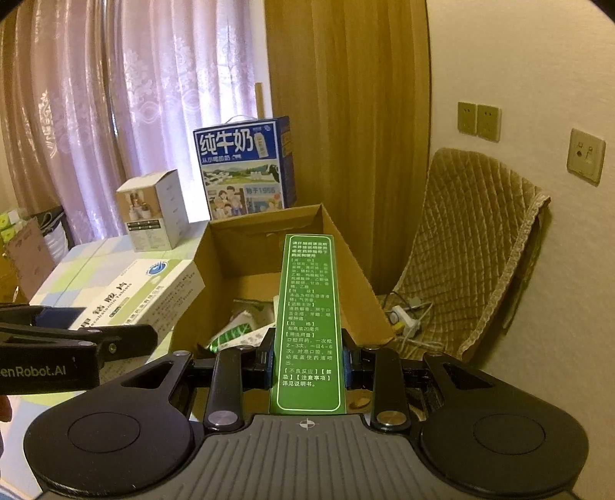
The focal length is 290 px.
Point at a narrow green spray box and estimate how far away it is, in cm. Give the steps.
Location: (308, 323)
Edges: (276, 324), (340, 324)
Span in pixels = 340 - 276 = 64 px
Physical span ~ 2.7 cm
Distance from the camera = focal length * physical span / span in pixels = 290 * 2.7 / 64 = 12.2 cm
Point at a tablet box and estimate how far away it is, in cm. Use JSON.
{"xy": [127, 296], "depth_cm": 17.0}
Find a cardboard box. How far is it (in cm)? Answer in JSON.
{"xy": [343, 247], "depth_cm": 39.0}
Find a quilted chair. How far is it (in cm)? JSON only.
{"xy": [473, 246], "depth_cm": 63.2}
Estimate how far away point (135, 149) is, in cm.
129.6
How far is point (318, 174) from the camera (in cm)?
82.3
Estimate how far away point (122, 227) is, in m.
1.494
